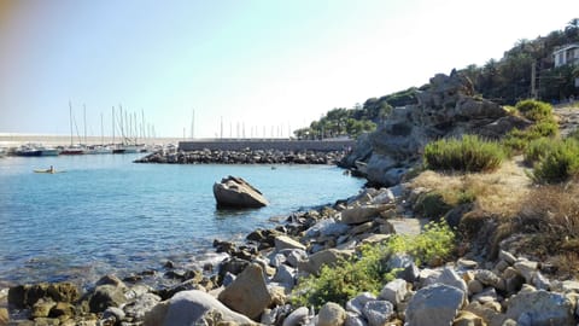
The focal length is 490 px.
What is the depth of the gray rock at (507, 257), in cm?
670.5
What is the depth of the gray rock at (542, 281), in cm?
572.3
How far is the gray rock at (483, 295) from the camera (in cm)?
598.0
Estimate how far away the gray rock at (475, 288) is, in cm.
624.2
